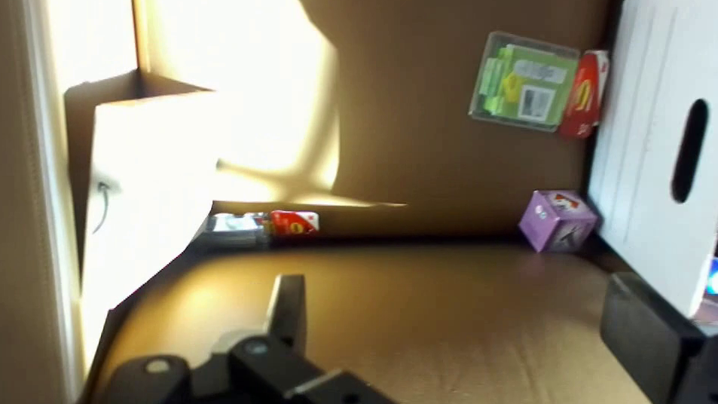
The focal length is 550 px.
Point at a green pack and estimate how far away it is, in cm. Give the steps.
Pixel: (523, 83)
Endpoints: (514, 125), (535, 40)
Size in pixels = √((535 − 514)² + (125 − 40)²) = 88 px
Physical size ≈ 10.0 cm
Depth = focal length × physical size / size in pixels = 550 × 10.0 / 88 = 62.5 cm
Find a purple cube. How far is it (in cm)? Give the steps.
Pixel: (557, 222)
Endpoints: (559, 191), (559, 251)
Size in pixels = 251 − 191 = 60 px
Physical size ≈ 8.1 cm
Depth = focal length × physical size / size in pixels = 550 × 8.1 / 60 = 74.2 cm
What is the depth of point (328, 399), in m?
0.091
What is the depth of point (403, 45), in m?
0.628
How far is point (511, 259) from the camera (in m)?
0.694
